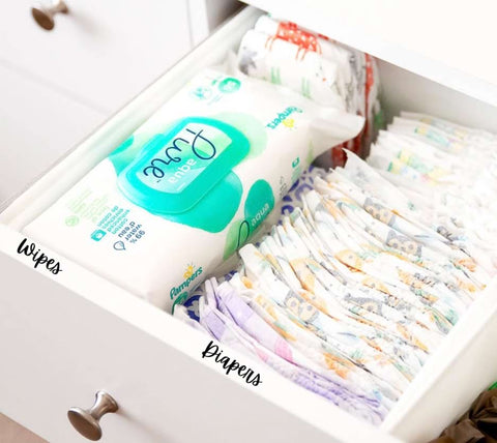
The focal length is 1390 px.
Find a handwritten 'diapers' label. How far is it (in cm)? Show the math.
Pixel: (231, 364)
Edges: (205, 348), (260, 383)
Size in the image = sqrt((260 - 205)^2 + (383 - 348)^2) = 65 px
Actual size: about 4.0 cm
Depth = focal length * actual size / size in the image = 1390 * 4.0 / 65 = 85.5 cm
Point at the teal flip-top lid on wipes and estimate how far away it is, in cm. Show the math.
Pixel: (182, 165)
Edges: (126, 197), (240, 131)
Size in the image = sqrt((240 - 126)^2 + (197 - 131)^2) = 132 px
Actual size: about 9.6 cm
Depth = focal length * actual size / size in the image = 1390 * 9.6 / 132 = 101.1 cm
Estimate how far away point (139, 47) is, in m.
1.173
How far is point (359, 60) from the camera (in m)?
1.104
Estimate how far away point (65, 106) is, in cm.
131.9
